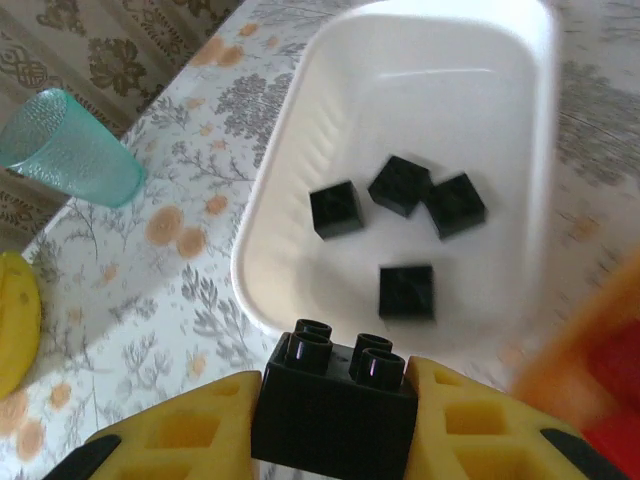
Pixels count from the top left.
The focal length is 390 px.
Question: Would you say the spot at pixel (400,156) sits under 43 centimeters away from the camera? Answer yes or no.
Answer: yes

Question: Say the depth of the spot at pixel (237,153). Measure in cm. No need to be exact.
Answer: 36 centimeters

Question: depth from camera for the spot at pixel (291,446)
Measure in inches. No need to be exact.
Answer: 3 inches

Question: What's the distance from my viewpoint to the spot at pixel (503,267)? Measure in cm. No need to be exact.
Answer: 23 centimeters

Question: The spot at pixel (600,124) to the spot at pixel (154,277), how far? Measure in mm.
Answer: 354 millimeters

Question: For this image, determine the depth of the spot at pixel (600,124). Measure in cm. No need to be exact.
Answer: 25 centimeters

